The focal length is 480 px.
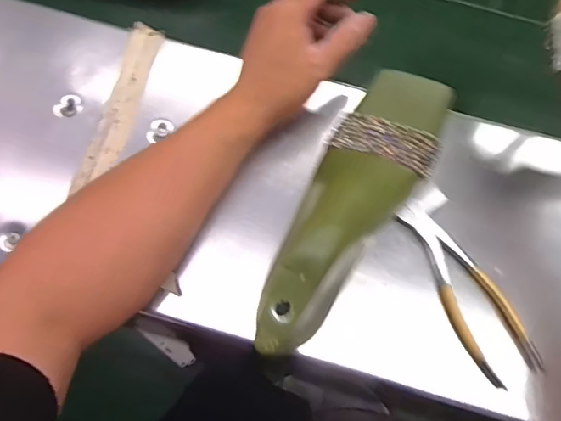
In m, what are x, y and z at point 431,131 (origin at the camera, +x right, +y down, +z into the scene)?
(0.119, -0.062, 0.377)

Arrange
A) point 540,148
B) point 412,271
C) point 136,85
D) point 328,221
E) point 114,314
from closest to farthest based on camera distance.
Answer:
point 328,221
point 114,314
point 412,271
point 136,85
point 540,148

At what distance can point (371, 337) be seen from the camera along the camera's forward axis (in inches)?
16.36

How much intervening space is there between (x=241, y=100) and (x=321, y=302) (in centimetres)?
17.1

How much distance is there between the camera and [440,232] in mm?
405

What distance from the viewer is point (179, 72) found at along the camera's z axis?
1.539 feet

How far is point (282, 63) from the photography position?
1.240 ft

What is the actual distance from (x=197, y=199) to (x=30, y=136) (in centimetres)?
24.1

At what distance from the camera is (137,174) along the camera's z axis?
372 millimetres

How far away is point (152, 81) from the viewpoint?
1.497 ft

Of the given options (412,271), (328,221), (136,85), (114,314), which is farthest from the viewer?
(136,85)

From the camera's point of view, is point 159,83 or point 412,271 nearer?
point 412,271

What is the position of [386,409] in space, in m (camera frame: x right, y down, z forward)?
(0.225, 0.422, 1.026)

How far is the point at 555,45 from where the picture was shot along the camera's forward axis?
0.998 feet

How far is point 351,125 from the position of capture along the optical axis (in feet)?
1.292

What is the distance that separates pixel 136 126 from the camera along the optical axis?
0.444 metres

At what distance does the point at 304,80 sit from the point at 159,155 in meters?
0.128

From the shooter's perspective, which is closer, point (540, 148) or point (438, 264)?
point (438, 264)

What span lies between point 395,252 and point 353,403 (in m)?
0.714

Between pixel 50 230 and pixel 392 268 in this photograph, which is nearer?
pixel 50 230

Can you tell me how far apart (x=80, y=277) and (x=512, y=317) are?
34.3 centimetres

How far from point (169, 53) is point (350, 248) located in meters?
0.273

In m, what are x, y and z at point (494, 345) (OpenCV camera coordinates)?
(0.208, 0.131, 0.466)
